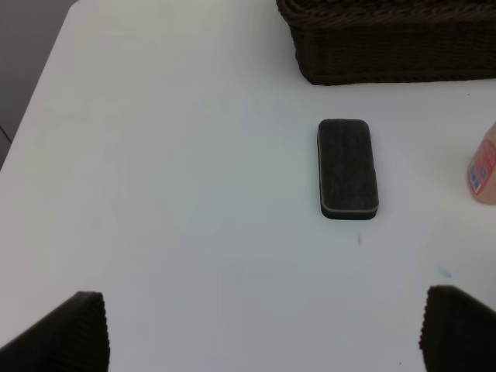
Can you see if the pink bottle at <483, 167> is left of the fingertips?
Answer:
nope
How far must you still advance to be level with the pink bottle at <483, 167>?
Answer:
28.1 centimetres
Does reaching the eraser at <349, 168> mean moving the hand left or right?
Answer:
right
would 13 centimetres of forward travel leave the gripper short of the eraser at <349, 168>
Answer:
yep
